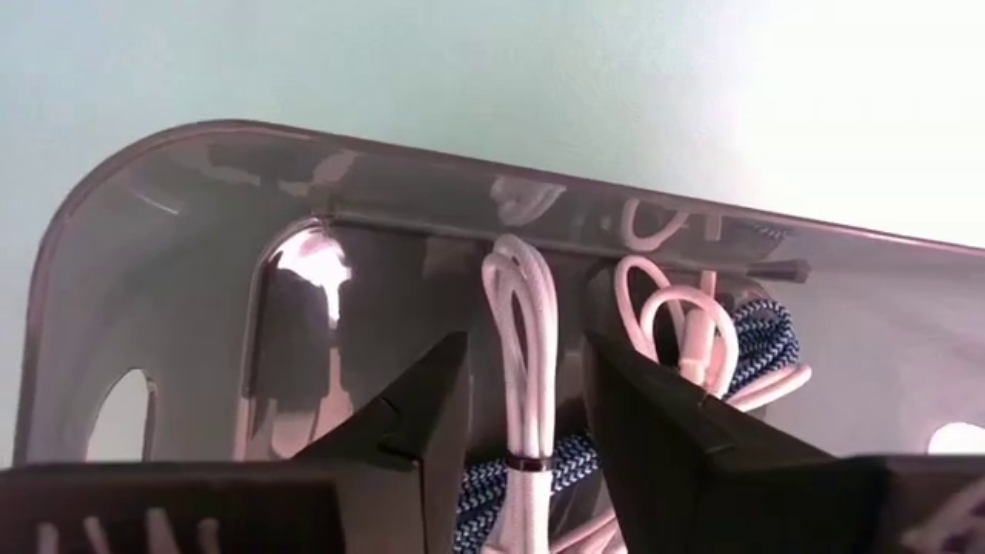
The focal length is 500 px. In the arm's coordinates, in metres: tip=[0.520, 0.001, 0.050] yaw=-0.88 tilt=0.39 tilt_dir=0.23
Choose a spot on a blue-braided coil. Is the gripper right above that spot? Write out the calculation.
Blue-braided coil: at (764, 333)
Where the gripper would land: (528, 351)
Error right in the image ≈ 0.082 m
Error up in the image ≈ -0.001 m
Image right, in the arm's axes = (cos(yaw), sin(yaw)) = (cos(-0.88), sin(-0.88)) = (0.637, -0.771)
Image up, in the arm's axes = (-sin(yaw), cos(yaw)) = (0.771, 0.637)
Move = error right · image right + error up · image up = 0.082 · (0.637, -0.771) + (-0.001) · (0.771, 0.637) = (0.051, -0.064) m
New position = tip + move = (0.520, 0.001) + (0.051, -0.064) = (0.571, -0.063) m
Length of the move = √(0.051² + (-0.064)²) = 0.082 m
Lined up (within 0.02 m)? 0.082 ≥ 0.02, so no
